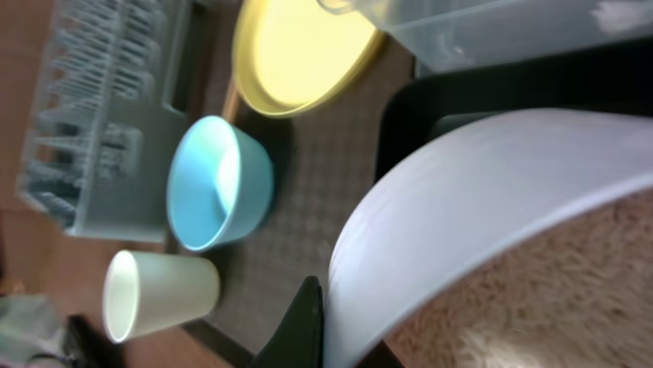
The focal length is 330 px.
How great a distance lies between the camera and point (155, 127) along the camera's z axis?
1.327 ft

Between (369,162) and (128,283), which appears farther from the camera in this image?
(128,283)

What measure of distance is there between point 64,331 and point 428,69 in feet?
2.455

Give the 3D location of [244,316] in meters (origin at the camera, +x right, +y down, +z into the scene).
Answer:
(-0.072, 0.121, 0.299)

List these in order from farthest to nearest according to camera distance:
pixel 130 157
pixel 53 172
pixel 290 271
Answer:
pixel 53 172, pixel 130 157, pixel 290 271

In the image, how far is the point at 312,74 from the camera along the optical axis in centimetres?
28.2

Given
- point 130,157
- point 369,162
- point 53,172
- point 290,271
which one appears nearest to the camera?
point 369,162

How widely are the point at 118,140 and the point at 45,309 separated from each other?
80.0 cm

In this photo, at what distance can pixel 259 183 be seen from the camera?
285 millimetres

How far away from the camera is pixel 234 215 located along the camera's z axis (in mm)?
266

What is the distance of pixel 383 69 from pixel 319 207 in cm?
11.2

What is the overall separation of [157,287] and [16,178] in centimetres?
79.6

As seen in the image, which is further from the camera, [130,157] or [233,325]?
[130,157]

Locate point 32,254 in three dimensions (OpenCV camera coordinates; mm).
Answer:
(-745, 182, 838)

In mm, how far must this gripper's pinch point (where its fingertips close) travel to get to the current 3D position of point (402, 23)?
130

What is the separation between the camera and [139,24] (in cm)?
38.7

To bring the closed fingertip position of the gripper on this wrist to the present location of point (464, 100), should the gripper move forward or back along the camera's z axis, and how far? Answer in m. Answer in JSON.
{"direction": "forward", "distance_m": 0.086}

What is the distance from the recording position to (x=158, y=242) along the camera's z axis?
1.415ft

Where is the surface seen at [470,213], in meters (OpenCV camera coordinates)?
(0.028, 0.006, 0.064)

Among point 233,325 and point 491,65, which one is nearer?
point 491,65

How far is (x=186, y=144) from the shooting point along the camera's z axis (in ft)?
1.057

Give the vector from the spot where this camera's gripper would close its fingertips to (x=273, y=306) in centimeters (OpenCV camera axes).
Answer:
(-4.1, 6.8, 18.1)

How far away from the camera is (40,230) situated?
0.843 metres

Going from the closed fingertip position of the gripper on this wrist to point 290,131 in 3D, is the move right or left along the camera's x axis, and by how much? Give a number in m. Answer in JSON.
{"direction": "left", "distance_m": 0.029}

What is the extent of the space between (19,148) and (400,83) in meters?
0.971

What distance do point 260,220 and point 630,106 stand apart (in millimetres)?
255

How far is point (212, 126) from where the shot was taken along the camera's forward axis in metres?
0.304
